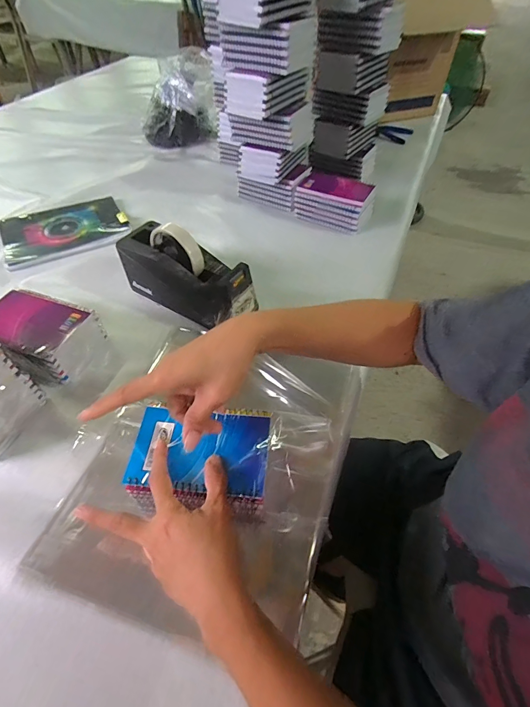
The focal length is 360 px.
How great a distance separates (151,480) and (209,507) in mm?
60

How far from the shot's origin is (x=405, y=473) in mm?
510

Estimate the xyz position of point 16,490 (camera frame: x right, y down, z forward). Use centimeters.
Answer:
(-26.3, 14.5, 38.4)

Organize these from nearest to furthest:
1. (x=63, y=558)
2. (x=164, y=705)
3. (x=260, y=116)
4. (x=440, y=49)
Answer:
1. (x=164, y=705)
2. (x=63, y=558)
3. (x=260, y=116)
4. (x=440, y=49)

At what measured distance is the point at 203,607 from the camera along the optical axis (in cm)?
25.3

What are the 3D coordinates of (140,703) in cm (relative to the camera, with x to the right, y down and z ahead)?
(-9.7, 27.3, 28.3)

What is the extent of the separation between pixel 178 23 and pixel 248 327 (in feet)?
8.352

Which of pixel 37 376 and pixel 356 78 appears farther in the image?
pixel 356 78

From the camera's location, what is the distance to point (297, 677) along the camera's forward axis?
0.235 meters

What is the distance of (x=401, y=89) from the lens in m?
0.947

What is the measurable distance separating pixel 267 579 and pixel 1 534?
261 mm

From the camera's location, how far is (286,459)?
1.320 feet

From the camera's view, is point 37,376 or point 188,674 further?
point 37,376

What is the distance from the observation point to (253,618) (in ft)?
0.812

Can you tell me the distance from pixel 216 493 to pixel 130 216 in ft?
2.045

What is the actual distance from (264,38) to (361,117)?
260 millimetres

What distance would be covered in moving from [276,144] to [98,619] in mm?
701

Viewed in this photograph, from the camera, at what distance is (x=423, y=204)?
2.258m

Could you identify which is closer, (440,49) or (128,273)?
(128,273)

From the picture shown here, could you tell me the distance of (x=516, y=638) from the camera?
0.744 feet

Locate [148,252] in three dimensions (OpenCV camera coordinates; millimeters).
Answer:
(-163, -140, 505)

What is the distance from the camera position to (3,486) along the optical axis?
0.387 m

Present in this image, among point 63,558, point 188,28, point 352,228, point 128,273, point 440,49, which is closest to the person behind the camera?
point 63,558
